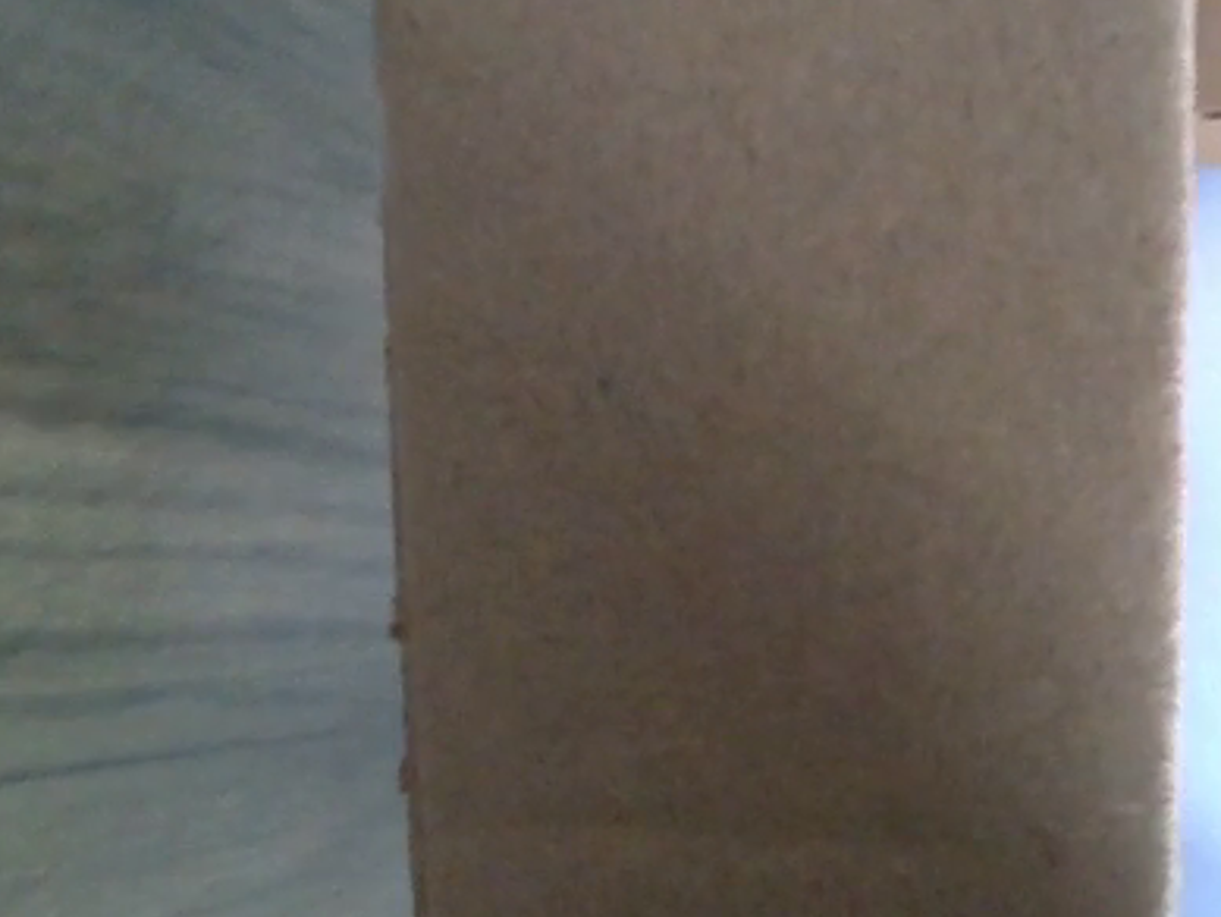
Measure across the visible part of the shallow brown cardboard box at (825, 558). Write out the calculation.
Actual size ~ 3.3 cm
Edges: (400, 558), (1178, 558)
Size in the image = 1178 - 400 = 778 px
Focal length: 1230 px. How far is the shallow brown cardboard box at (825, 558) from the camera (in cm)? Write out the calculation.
Depth = focal length * actual size / size in the image = 1230 * 3.3 / 778 = 5.2 cm
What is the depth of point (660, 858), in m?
0.05
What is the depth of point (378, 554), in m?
0.27
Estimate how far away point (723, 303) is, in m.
0.05
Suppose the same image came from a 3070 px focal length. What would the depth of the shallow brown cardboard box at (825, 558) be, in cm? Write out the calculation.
Depth = focal length * actual size / size in the image = 3070 * 3.3 / 778 = 13.0 cm
